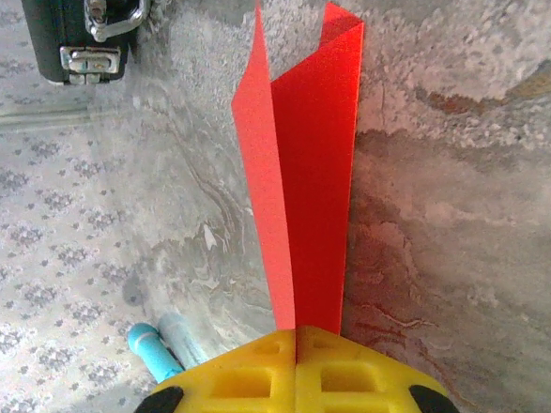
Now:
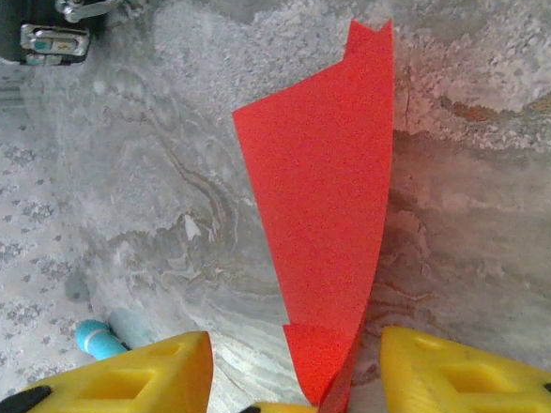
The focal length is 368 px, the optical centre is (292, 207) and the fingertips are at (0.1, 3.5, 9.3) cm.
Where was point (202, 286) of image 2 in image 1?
[221, 297]
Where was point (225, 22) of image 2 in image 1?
[221, 28]
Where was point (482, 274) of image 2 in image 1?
[473, 301]
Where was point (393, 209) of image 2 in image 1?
[377, 221]
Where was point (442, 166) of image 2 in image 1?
[422, 170]
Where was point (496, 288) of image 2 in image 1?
[489, 319]
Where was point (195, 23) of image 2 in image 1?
[199, 32]
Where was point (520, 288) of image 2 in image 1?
[517, 322]
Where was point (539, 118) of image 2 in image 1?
[525, 106]
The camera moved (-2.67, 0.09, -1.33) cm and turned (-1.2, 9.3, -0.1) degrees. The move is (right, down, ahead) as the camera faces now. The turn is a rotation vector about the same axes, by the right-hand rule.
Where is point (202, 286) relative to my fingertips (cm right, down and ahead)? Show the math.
In image 1: (221, 297)
Lens distortion: small
Without the rotation = (221, 297) rotated by (1.2, -9.3, 0.1) degrees = (157, 293)
Disparity in x = 157 - 202 = -45 px
Pixels from centre = 157 - 292 = -135 px
Depth = (focal length * move right - pixels from centre * move ahead) / disparity = (368 * (-2.67) - (-135) * (-1.33)) / (-45) = (-982.56 - 179.55) / (-45) = -1162.11 / (-45) = 25.8 cm
Right of the camera = (x - centre x) * depth / focal length = (202 - 292) * 25.8 / 368 = -6.3 cm
Down from the camera = (y - centre y) * depth / focal length = (286 - 207) * 25.8 / 368 = 5.5 cm
From the fingertips = (right, down, depth) - fingertips = (-6.3, 5.5, 25.8) - (0.1, 3.5, 9.3) = (-6.4, 2.0, 16.5) cm
Would the fingertips close on that exact spot? no
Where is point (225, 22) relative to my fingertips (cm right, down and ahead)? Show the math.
In image 1: (221, 28)
Lens distortion: small
Without the rotation = (221, 28) rotated by (1.2, -9.3, 0.1) degrees = (156, 10)
Disparity in x = 156 - 225 = -69 px
Pixels from centre = 156 - 292 = -136 px
Depth = (focal length * move right - pixels from centre * move ahead) / disparity = (368 * (-2.67) - (-136) * (-1.33)) / (-69) = (-982.56 - 180.88) / (-69) = -1163.44 / (-69) = 16.9 cm
Right of the camera = (x - centre x) * depth / focal length = (225 - 292) * 16.9 / 368 = -3.1 cm
Down from the camera = (y - centre y) * depth / focal length = (22 - 207) * 16.9 / 368 = -8.5 cm
From the fingertips = (right, down, depth) - fingertips = (-3.1, -8.5, 16.9) - (0.1, 3.5, 9.3) = (-3.2, -12.0, 7.6) cm
Would the fingertips close on that exact spot? no
